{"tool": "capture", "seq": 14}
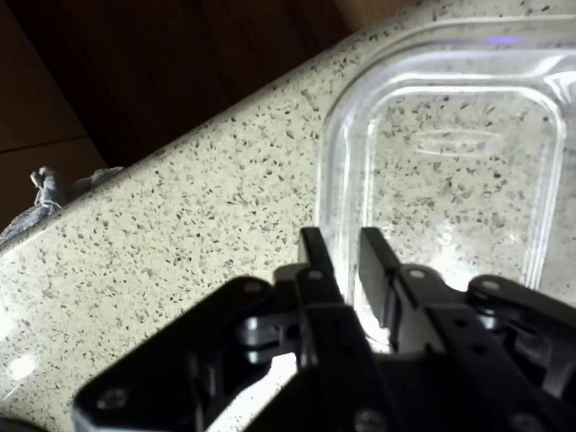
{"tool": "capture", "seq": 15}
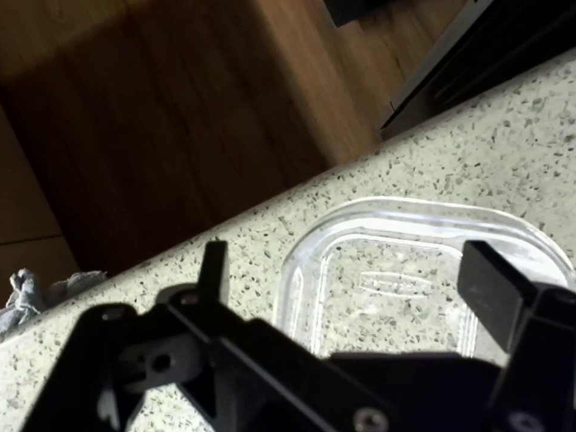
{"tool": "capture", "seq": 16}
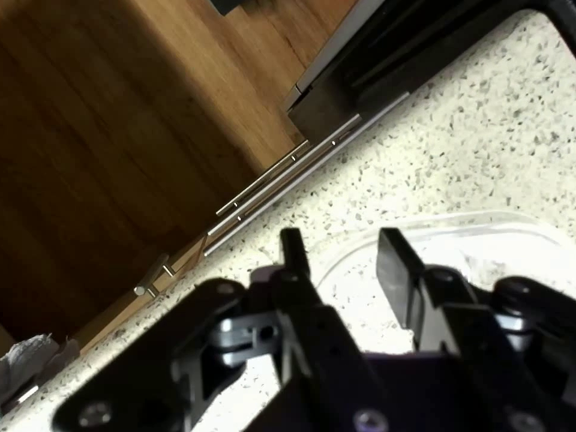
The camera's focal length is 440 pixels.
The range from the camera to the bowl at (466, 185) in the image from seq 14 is 24.6 centimeters.
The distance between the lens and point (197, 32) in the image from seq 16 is 104.8 centimeters.
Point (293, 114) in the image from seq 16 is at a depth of 102.4 centimeters.
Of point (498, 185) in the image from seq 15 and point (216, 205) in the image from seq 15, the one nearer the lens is point (498, 185) in the image from seq 15.
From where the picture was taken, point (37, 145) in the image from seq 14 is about 87.5 centimeters away.
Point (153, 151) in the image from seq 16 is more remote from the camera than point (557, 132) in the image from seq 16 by 78.0 centimeters.
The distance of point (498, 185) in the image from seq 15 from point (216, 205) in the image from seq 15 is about 92.4 centimeters.
